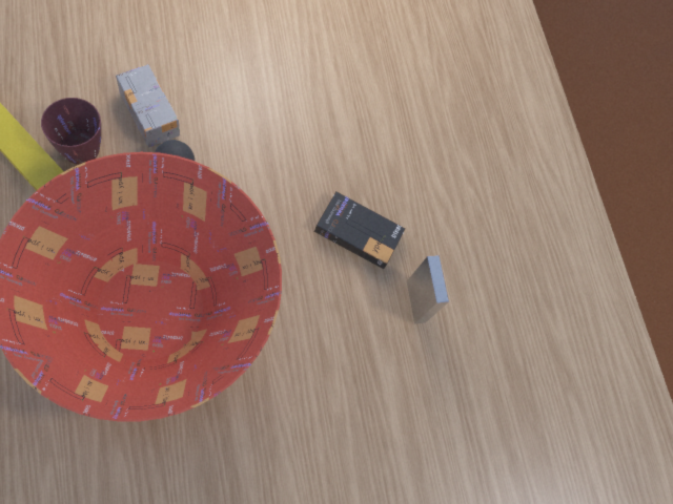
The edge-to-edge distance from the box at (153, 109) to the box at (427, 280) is 29 cm.
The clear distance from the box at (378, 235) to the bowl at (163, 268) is 11 cm.
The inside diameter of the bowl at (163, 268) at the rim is 24 cm.
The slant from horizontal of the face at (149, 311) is 0°.
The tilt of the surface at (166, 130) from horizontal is 89°.
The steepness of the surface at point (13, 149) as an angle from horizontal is 0°.
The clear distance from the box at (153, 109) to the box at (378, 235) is 18 cm.
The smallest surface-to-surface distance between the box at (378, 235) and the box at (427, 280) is 3 cm.
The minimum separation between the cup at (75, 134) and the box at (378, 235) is 24 cm.
